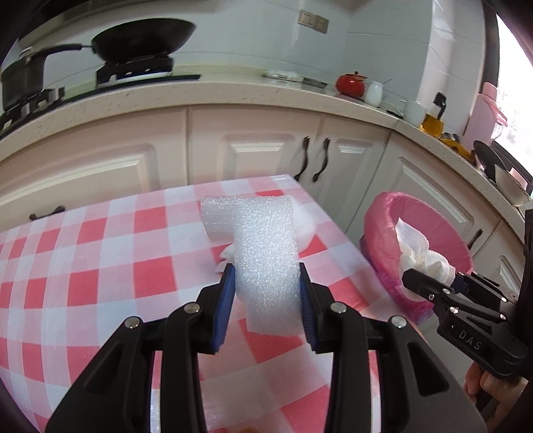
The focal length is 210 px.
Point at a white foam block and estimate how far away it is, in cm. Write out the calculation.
Position in the image: (267, 269)
Edge pixels: (235, 268), (298, 265)
Apparent size = √((298 − 235)² + (268 − 265)²) = 63 px
True size ≈ 3.7 cm
Depth = focal length × true size / apparent size = 210 × 3.7 / 63 = 12.3 cm
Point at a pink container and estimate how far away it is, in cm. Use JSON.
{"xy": [380, 247], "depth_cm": 28.1}
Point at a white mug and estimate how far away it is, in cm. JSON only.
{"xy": [413, 113], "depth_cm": 51.9}
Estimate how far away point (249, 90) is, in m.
0.295
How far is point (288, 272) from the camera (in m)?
0.115
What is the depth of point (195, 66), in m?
0.636
